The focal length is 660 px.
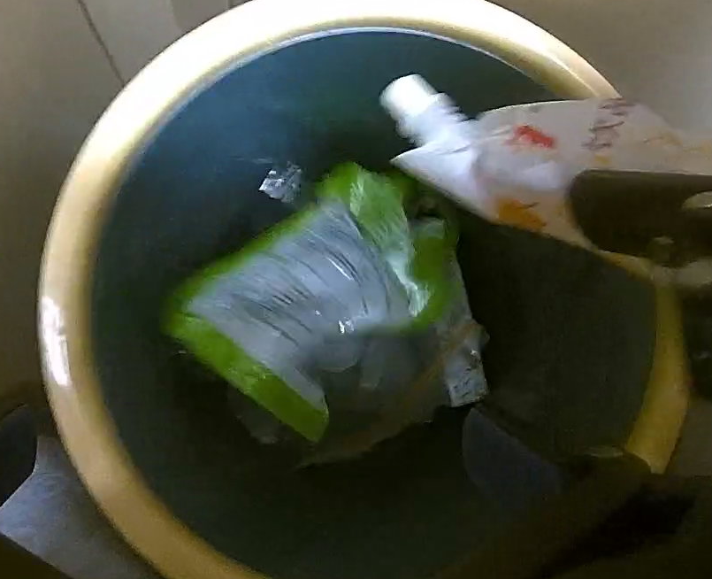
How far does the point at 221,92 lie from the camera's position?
0.298m

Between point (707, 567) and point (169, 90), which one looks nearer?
point (707, 567)

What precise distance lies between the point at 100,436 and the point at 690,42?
322 millimetres

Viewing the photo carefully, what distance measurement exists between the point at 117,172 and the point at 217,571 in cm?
17.2

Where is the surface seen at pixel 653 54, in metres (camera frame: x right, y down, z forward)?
(0.156, -0.115, 0.298)

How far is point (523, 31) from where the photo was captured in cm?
28.2

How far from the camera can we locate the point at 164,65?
0.876ft

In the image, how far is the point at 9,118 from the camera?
261 mm

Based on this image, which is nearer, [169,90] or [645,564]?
[645,564]

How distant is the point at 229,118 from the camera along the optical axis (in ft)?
1.062

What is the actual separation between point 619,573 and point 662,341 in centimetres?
23.6

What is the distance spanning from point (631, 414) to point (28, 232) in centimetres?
31.8

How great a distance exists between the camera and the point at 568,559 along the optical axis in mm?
75

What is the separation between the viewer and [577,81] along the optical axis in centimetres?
28.4

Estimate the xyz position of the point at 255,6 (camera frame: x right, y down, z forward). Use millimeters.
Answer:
(-43, -126, 273)

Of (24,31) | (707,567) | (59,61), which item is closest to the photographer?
(707,567)

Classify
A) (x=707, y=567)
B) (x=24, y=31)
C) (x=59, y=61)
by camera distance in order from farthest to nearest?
(x=59, y=61) > (x=24, y=31) > (x=707, y=567)

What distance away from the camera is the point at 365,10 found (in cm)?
27.9

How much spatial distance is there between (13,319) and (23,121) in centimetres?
12.7

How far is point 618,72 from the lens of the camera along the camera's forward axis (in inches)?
12.84

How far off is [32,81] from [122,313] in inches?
4.66

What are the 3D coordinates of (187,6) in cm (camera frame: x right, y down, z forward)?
(-10.9, -18.9, 40.3)

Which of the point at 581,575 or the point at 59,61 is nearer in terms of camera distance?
the point at 581,575
